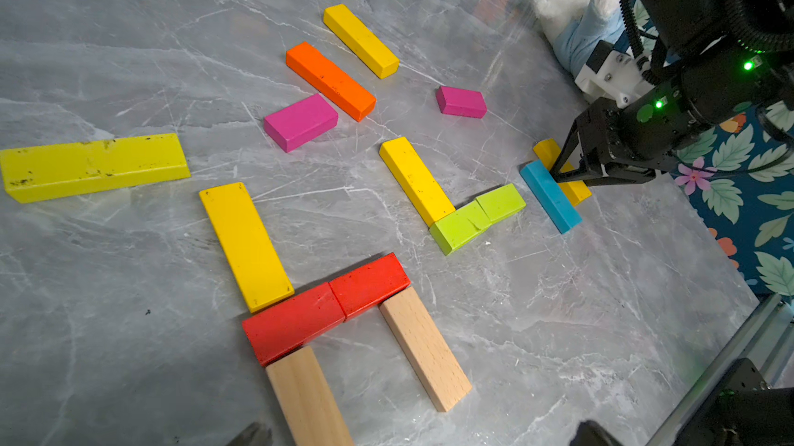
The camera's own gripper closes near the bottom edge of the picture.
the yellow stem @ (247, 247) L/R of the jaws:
left
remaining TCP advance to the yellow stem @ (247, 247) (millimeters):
137
